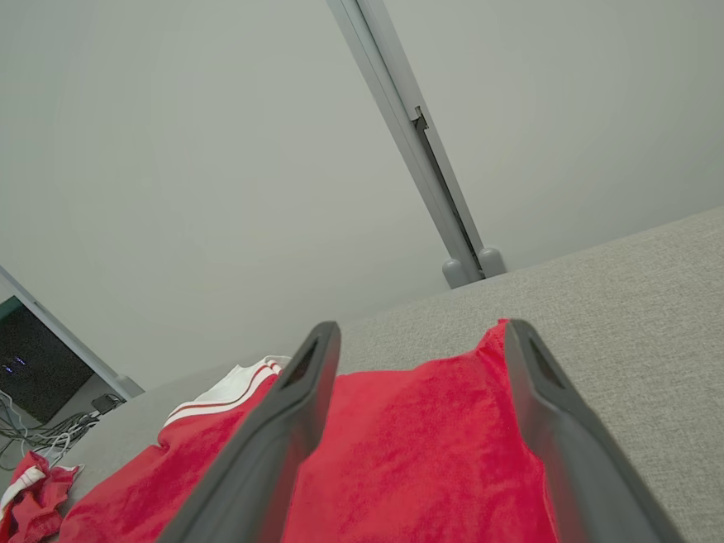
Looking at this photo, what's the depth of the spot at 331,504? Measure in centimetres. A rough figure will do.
The spot at 331,504 sits about 21 cm away.

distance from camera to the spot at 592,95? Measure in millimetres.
552 mm from the camera.

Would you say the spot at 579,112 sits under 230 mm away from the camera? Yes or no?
no

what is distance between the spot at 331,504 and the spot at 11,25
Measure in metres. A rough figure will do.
It comes to 0.94 m.

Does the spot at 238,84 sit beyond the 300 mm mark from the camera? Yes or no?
yes

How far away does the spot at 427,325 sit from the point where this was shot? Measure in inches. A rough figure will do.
It's roughly 15 in from the lens.

